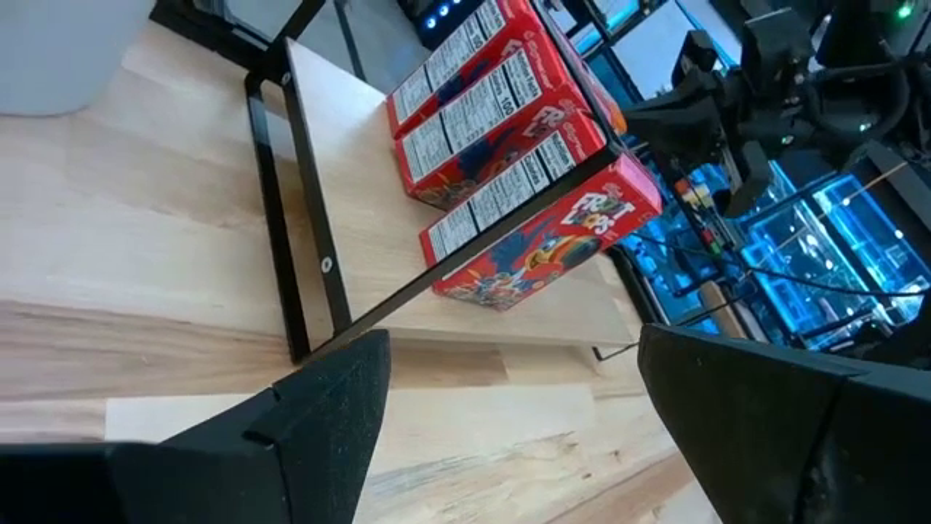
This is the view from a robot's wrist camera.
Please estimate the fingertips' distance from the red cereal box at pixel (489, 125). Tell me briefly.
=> It measures 17.7 cm.
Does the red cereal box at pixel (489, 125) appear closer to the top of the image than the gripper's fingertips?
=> Yes.
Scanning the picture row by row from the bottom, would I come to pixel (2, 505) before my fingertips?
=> Yes.
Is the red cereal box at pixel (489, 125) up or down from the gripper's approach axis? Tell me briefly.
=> It's up in the gripper's frame.
